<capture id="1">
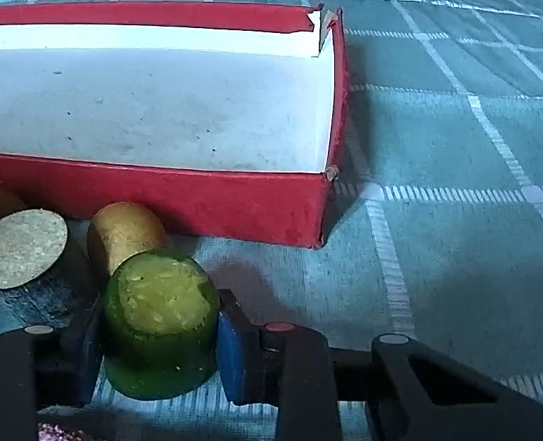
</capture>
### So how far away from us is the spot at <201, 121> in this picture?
11.0 inches

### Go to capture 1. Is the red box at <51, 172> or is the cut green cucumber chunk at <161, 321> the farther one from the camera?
the red box

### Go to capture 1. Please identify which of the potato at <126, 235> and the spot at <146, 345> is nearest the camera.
the spot at <146, 345>

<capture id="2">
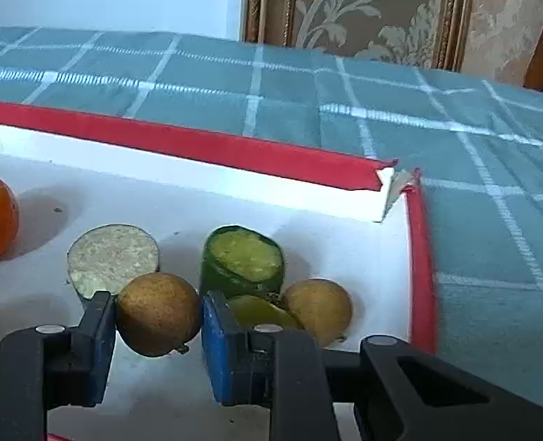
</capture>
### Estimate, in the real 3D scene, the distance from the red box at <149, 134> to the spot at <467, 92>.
15.3 inches

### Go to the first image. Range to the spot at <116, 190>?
7.7 inches

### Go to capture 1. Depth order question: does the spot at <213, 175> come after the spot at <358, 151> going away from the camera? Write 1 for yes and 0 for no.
0

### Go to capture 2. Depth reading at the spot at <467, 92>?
21.1 inches

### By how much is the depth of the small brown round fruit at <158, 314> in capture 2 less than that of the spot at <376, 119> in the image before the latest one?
6.5 inches

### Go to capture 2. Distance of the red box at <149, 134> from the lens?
11.4 inches

